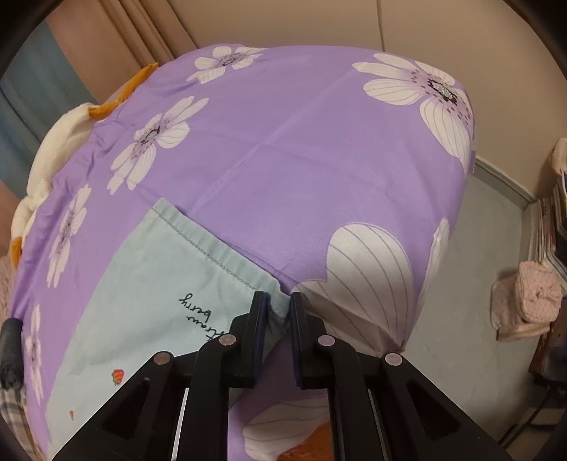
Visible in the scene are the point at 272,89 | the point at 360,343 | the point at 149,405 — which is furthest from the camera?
the point at 272,89

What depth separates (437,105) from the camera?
0.502ft

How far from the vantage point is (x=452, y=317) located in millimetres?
441

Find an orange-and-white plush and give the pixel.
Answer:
(63, 141)

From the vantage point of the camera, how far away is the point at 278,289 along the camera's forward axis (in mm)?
116

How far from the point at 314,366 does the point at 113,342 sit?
16.7 cm

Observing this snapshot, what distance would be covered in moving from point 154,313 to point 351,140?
191mm

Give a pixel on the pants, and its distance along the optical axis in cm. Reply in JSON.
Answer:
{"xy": [159, 294], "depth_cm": 13.0}

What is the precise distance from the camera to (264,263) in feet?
0.41

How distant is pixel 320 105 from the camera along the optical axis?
7.15 inches

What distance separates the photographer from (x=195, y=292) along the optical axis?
4.91 inches

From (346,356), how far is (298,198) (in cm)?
10.0

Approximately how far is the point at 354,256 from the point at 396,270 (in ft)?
0.09

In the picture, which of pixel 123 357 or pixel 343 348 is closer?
pixel 343 348

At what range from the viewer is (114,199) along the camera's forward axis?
23.8cm

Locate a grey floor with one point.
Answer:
(471, 283)

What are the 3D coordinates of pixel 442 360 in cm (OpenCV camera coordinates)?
(42.2, 30.9, 40.2)

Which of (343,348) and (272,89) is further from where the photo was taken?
(272,89)

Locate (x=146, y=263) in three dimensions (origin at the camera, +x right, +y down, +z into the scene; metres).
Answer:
(-0.105, 0.015, 0.144)

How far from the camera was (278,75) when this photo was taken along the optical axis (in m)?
0.25
